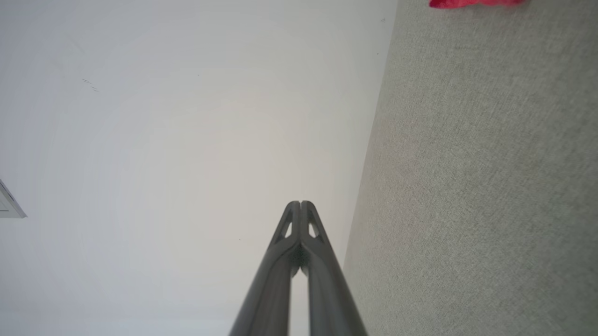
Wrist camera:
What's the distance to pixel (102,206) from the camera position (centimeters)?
66.7
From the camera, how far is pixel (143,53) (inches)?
19.4
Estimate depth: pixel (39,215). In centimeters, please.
64.3
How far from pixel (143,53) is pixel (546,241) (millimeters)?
682
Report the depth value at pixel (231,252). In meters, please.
0.746
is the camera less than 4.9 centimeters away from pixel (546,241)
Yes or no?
No.
